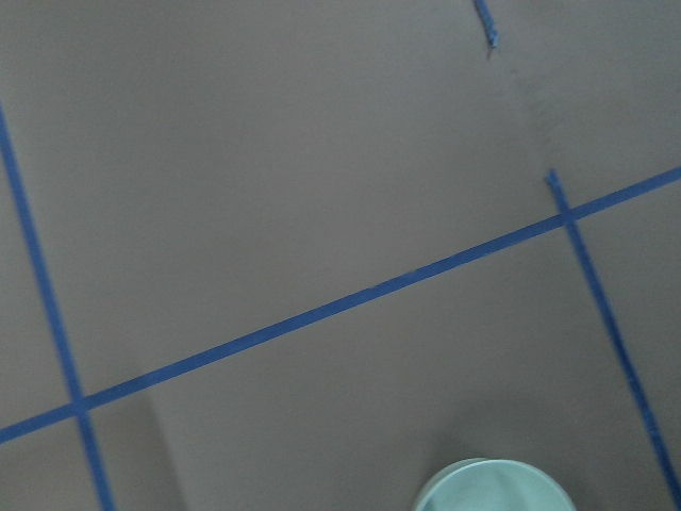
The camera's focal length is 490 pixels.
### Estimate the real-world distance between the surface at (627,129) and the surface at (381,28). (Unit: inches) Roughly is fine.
9 in

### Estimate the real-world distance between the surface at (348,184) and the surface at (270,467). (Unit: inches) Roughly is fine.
9 in

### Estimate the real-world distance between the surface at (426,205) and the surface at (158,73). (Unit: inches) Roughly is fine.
9 in

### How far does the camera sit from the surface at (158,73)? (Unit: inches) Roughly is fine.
16 in

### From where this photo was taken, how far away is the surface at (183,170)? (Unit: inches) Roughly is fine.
15 in

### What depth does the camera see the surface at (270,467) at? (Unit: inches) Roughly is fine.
14 in

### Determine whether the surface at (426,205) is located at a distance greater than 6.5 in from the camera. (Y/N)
Y

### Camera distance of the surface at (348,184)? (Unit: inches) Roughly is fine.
16 in

